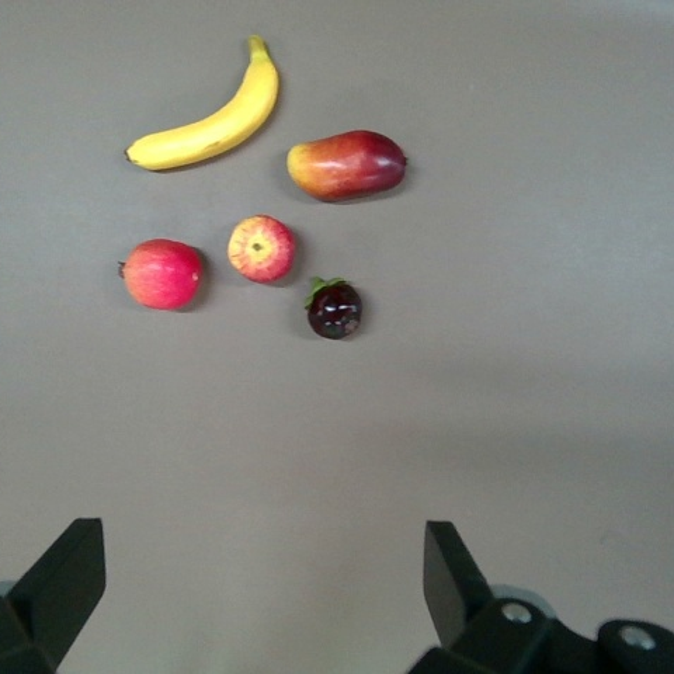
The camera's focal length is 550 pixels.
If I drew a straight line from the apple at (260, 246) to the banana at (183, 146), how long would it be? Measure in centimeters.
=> Approximately 13.9 centimeters
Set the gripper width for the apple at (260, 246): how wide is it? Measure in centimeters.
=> Approximately 6.7 centimeters
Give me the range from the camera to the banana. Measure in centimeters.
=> Approximately 57.3 centimeters
